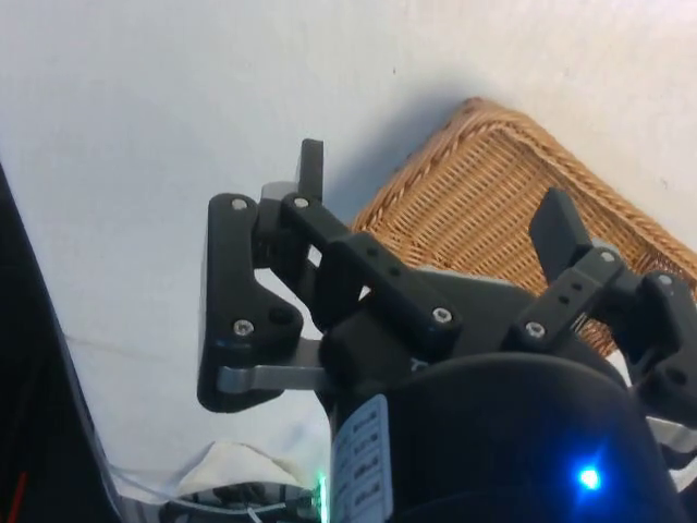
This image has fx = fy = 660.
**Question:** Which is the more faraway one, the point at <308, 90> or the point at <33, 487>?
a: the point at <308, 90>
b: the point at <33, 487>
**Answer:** b: the point at <33, 487>

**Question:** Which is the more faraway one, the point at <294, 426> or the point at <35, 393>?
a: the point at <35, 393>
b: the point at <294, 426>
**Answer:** a: the point at <35, 393>

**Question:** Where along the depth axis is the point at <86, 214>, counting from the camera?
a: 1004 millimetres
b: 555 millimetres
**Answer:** b: 555 millimetres

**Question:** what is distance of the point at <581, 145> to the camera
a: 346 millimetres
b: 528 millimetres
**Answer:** b: 528 millimetres

